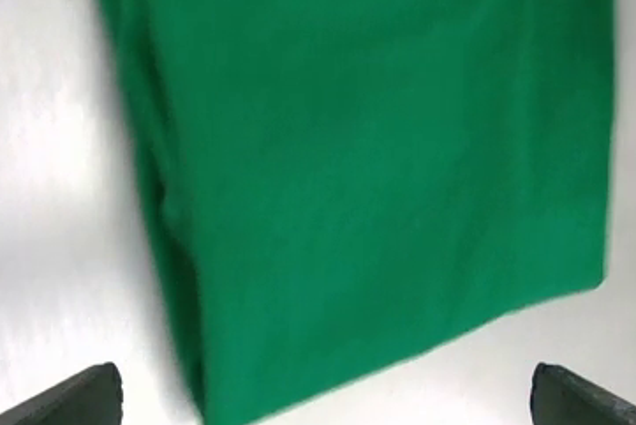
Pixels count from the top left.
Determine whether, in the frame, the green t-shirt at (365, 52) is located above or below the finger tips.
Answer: above
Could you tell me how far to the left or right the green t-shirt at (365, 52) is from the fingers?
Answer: 1.7 centimeters to the right
